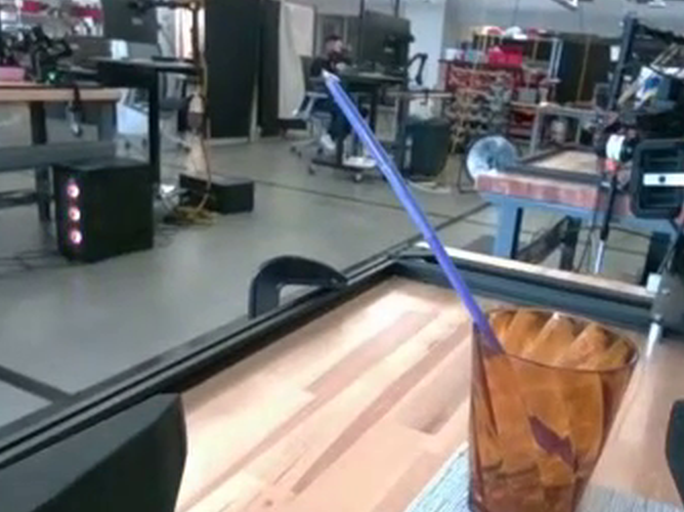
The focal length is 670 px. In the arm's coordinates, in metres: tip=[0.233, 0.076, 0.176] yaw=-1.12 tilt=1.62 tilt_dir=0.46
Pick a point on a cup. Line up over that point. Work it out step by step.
Cup: at (543, 420)
Where the gripper would land: below the image
Error right in the image ≈ 0.084 m
Error up in the image ≈ 0.220 m
Image right, in the arm's axes = (cos(yaw), sin(yaw)) = (cos(-1.12), sin(-1.12)) = (0.436, -0.900)
Image up, in the arm's axes = (-sin(yaw), cos(yaw)) = (0.900, 0.436)
Move = error right × image right + error up × image up = 0.084 × (0.436, -0.900) + 0.220 × (0.900, 0.436) = (0.235, 0.020) m
Target = tip + move = (0.233, 0.076) + (0.235, 0.020) = (0.468, 0.096) m
Length of the move = √(0.235² + 0.020²) = 0.236 m
Already lined up (within 0.02 m)? 0.236 ≥ 0.02, so no
